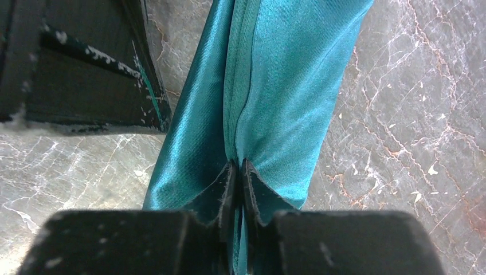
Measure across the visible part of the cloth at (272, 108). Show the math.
Physical size ≈ 9.6 cm
Opposite edges: (186, 80), (327, 127)
Apparent size = √((327 − 186)² + (127 − 80)²) = 149 px
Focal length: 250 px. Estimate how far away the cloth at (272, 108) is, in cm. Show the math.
Depth = focal length × physical size ÷ apparent size = 250 × 9.6 ÷ 149 = 16.1 cm
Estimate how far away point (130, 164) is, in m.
0.144
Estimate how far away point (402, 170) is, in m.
0.197
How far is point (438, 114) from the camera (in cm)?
19.1
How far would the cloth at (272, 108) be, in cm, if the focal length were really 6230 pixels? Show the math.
Depth = focal length × physical size ÷ apparent size = 6230 × 9.6 ÷ 149 = 401.4 cm
